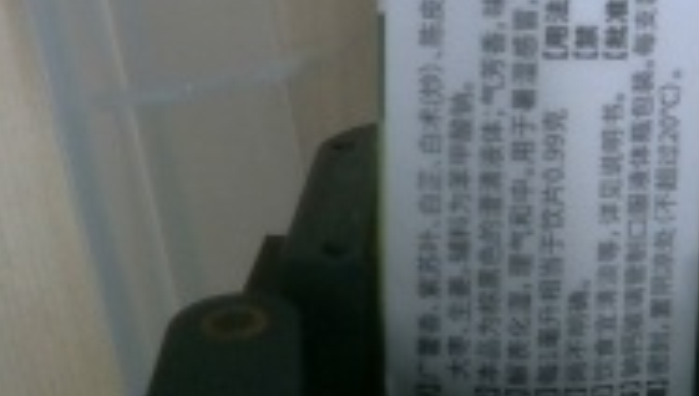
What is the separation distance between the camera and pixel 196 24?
0.184 m

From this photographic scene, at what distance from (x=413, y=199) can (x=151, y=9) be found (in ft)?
0.430

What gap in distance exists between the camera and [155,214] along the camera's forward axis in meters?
0.197

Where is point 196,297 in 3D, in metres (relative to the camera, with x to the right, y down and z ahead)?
(-0.036, 0.023, 0.202)

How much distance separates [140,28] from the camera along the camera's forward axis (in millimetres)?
185

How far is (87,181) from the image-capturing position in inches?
7.68

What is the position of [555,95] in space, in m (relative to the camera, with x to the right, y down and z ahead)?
(0.017, -0.009, 0.066)

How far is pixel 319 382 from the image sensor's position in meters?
0.079

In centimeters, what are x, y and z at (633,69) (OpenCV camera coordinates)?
(2.4, -1.1, 6.5)

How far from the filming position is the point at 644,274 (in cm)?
7.0

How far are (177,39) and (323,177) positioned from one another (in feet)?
0.330

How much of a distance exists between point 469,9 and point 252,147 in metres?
0.130

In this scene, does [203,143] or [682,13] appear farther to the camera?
[203,143]

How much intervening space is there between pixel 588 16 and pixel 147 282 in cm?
15.6

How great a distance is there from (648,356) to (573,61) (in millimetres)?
27

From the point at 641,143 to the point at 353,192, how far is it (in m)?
0.035

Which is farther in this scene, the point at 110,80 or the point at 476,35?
the point at 110,80

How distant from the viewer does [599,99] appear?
0.216 ft

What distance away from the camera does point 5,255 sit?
0.201 metres

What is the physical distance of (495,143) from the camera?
67 millimetres
